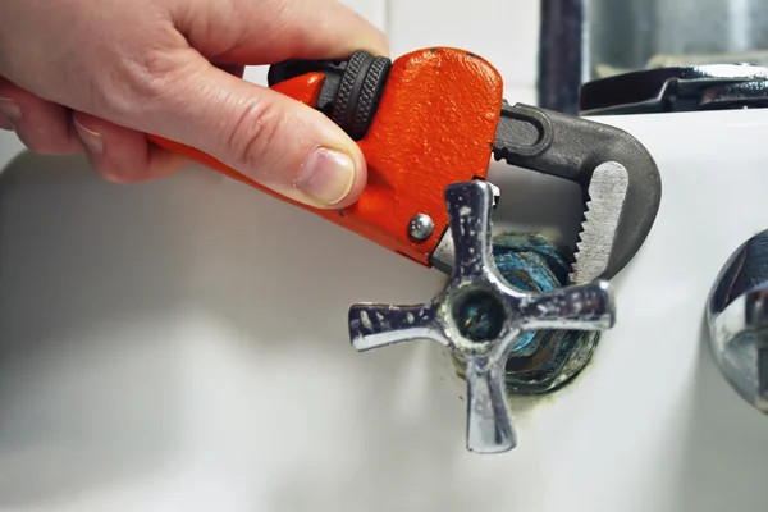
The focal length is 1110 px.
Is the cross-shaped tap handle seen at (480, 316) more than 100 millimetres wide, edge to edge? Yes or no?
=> no
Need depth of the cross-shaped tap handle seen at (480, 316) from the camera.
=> approximately 292 millimetres
